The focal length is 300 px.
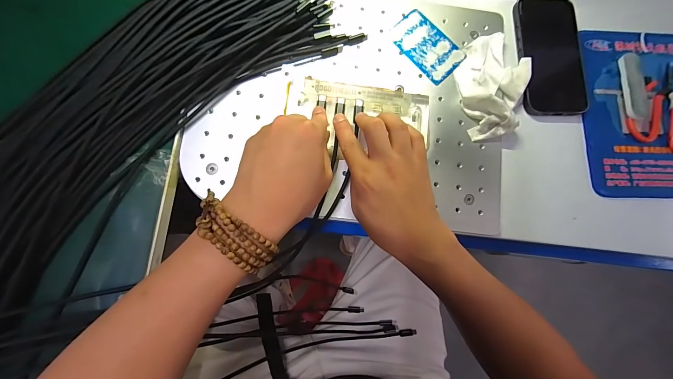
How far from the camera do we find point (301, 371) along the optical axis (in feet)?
1.379

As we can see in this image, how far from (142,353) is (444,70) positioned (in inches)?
14.79

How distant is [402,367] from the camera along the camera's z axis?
442 millimetres

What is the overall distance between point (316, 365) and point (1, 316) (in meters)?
0.341

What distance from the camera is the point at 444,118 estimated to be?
0.334m

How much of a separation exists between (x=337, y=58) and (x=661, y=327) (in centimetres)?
160.8

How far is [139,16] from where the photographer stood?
0.295 metres

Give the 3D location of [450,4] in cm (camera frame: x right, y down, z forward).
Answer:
(14.0, -22.7, 36.1)

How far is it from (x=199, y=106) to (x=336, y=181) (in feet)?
0.542

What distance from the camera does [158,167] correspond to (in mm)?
294

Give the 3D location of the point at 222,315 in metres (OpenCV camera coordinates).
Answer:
(-0.171, 0.190, 0.447)

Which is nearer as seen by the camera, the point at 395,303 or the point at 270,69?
the point at 270,69

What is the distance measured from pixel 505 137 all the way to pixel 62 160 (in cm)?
45.0

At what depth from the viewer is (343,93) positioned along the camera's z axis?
12.33 inches

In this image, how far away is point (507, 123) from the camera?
0.316 m

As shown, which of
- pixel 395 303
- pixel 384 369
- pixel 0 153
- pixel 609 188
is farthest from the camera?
pixel 395 303

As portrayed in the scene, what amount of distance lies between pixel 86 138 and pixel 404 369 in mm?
491

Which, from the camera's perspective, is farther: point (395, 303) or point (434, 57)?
point (395, 303)

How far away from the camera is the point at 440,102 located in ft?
1.101

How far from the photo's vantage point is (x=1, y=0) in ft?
1.686

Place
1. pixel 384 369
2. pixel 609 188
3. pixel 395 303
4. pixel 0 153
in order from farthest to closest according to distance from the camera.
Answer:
pixel 395 303
pixel 384 369
pixel 609 188
pixel 0 153

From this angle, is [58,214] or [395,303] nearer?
[58,214]

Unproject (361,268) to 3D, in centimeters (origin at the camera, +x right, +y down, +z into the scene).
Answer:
(4.6, 14.3, 53.5)
